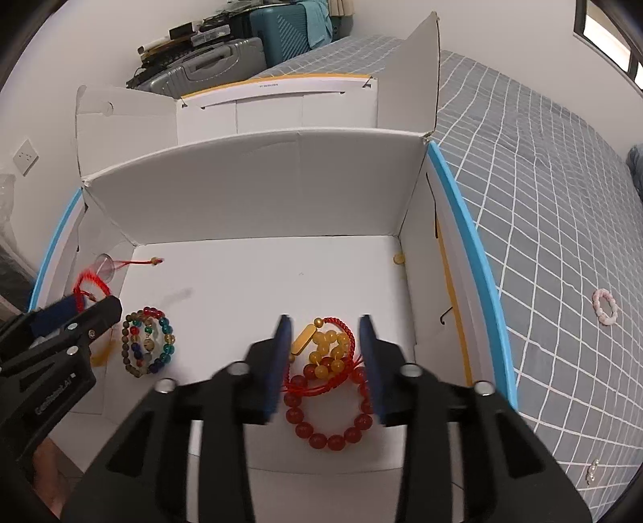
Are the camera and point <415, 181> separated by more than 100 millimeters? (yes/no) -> yes
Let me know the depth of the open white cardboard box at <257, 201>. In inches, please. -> 8.2 inches
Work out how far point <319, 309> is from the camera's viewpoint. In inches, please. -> 8.4 inches
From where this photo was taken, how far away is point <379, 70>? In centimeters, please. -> 58.3 centimeters
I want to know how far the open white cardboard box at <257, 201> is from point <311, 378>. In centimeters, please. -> 15.4 centimeters
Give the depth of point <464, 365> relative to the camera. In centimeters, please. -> 11.0 centimeters
